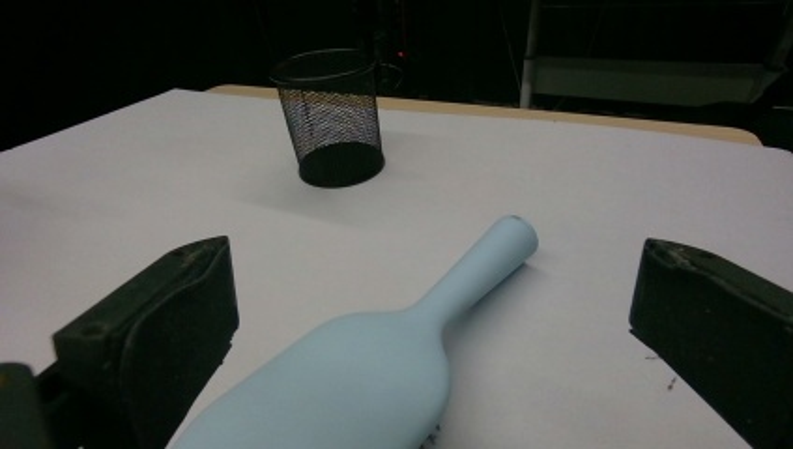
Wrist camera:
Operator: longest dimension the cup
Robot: Approx. 125 millimeters
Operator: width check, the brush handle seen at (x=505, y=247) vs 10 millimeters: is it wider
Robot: Yes
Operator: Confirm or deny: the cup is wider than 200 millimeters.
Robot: No
